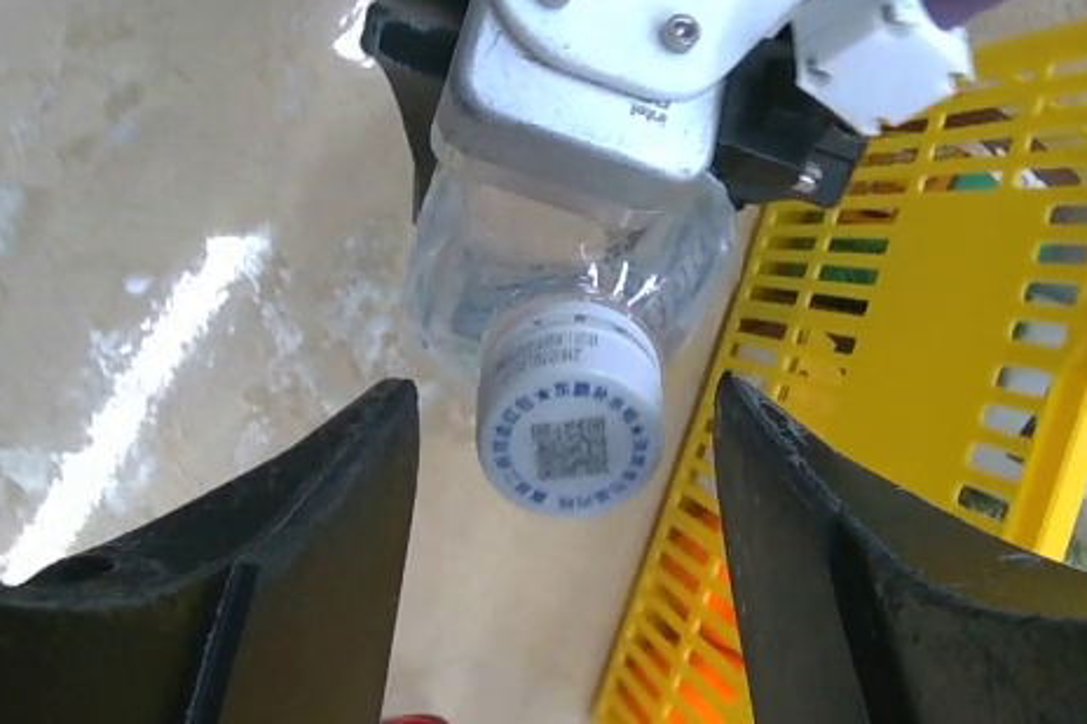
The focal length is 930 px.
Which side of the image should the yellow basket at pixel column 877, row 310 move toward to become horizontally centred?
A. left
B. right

A.

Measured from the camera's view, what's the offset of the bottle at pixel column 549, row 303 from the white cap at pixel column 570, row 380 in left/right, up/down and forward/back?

0.3 centimetres left, 1.1 centimetres up, 1.3 centimetres forward

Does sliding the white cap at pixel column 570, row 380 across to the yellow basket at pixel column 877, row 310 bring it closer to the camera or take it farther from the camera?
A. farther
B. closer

A.

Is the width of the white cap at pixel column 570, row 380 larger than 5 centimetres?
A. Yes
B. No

B.

